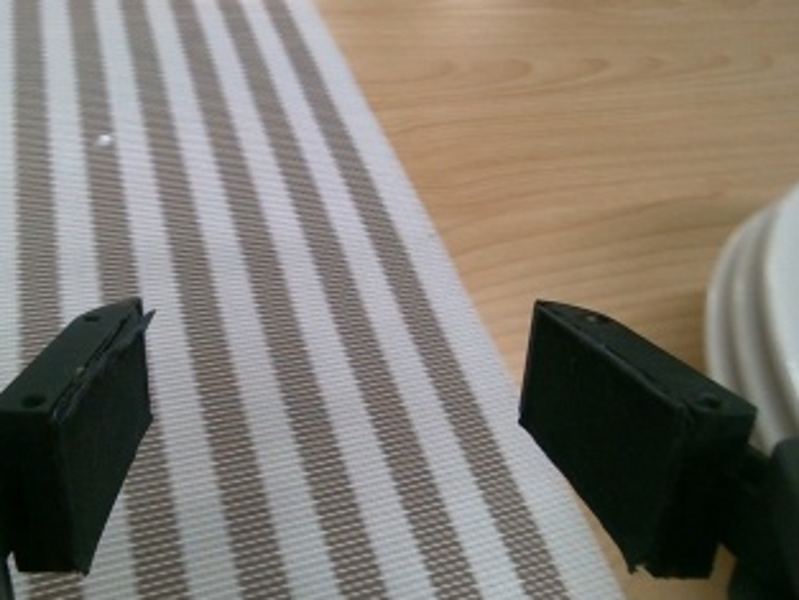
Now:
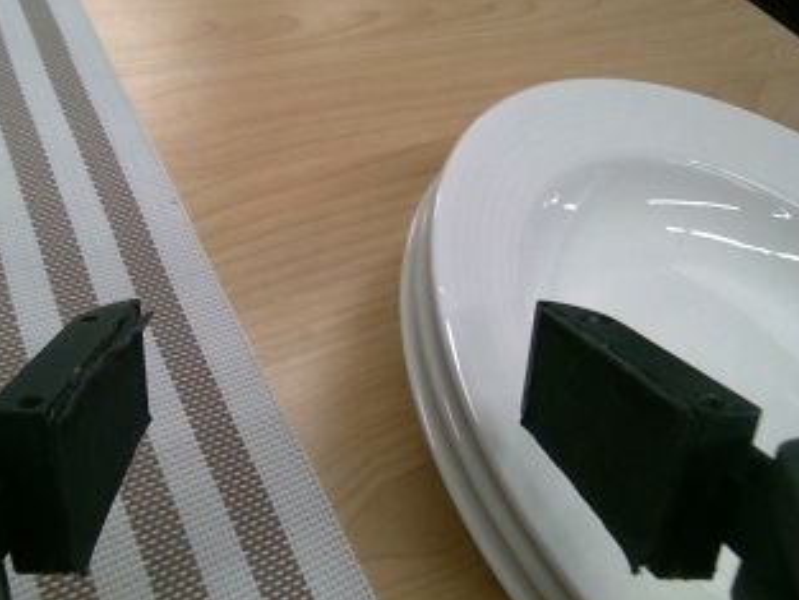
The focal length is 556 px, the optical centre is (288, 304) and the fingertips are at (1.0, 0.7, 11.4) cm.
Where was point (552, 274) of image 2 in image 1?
out of view
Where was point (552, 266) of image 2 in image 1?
out of view
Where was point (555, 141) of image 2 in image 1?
out of view
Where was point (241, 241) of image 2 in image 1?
[497, 282]
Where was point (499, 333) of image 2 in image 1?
out of view
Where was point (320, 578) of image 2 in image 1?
out of view
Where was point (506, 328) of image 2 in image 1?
out of view
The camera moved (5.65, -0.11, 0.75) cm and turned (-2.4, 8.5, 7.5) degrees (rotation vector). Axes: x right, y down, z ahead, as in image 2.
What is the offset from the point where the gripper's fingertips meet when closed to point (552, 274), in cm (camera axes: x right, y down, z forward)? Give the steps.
Match in image 1: out of view, so can't triangulate
Estimated depth ≈ 17.3 cm
Right of the camera = (x − centre x) × depth / focal length = (552 − 288) × 17.3 / 556 = 8.2 cm
Down from the camera = (y − centre y) × depth / focal length = (274 − 304) × 17.3 / 556 = -0.9 cm
From the fingertips = (right, down, depth) − fingertips = (8.2, -0.9, 17.3) − (1.0, 0.7, 11.4) = (7.2, -1.6, 5.9) cm
Would closing now pinch that exact spot? no
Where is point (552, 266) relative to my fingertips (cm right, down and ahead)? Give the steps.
Match in image 1: out of view, so can't triangulate
Estimated depth ≈ 17.3 cm
Right of the camera = (x − centre x) × depth / focal length = (552 − 288) × 17.3 / 556 = 8.2 cm
Down from the camera = (y − centre y) × depth / focal length = (266 − 304) × 17.3 / 556 = -1.2 cm
From the fingertips = (right, down, depth) − fingertips = (8.2, -1.2, 17.3) − (1.0, 0.7, 11.4) = (7.2, -1.9, 5.9) cm
Would closing now pinch that exact spot? no
